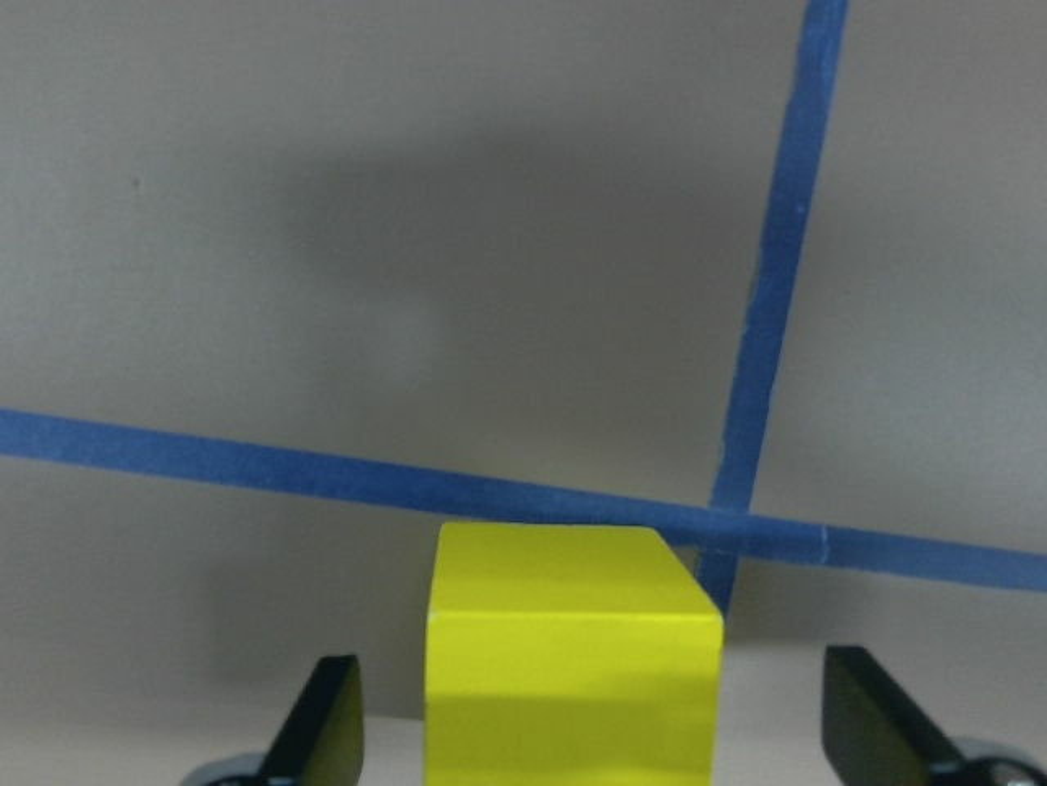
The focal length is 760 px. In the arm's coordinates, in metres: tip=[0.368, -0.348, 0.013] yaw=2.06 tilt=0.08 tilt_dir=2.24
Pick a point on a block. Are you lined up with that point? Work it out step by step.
Block: at (571, 654)
Where the gripper would land: (586, 668)
Error right in the picture ~ -0.007 m
Error up in the picture ~ 0.019 m
Picture right, in the arm's axes = (cos(yaw), sin(yaw)) = (cos(2.06), sin(2.06)) = (-0.470, 0.883)
Picture up, in the arm's axes = (-sin(yaw), cos(yaw)) = (-0.883, -0.470)
Move = error right * picture right + error up * picture up = -0.007 * (-0.470, 0.883) + 0.019 * (-0.883, -0.470) = (-0.013, -0.015) m
Target = tip + move = (0.368, -0.348) + (-0.013, -0.015) = (0.355, -0.363) m
Distance to move = sqrt((-0.013)**2 + (-0.015)**2) = 0.01985 m
Lined up (within 0.02 m)? 0.01985 < 0.02, so yes
